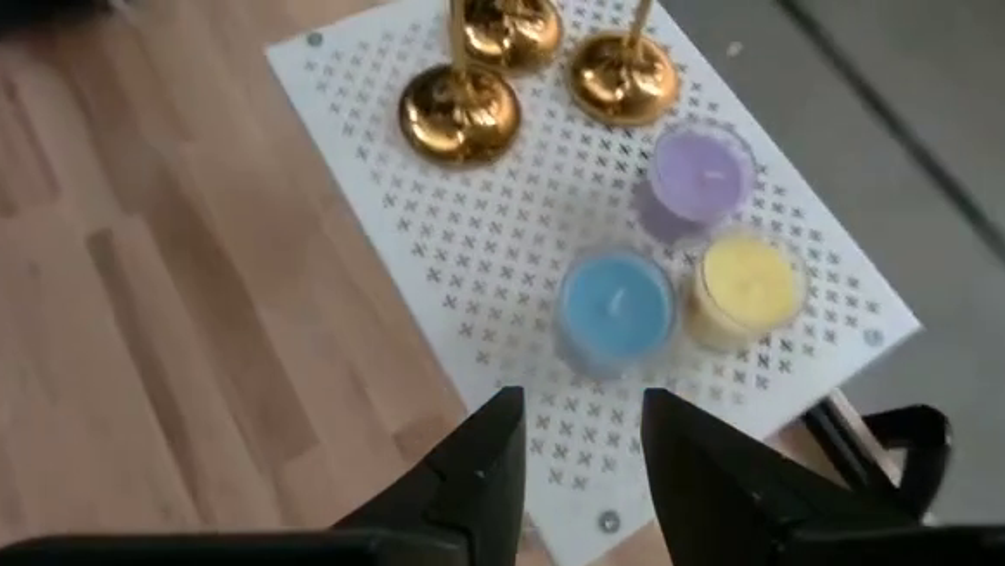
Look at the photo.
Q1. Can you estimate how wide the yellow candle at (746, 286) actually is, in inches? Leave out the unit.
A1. 1.8

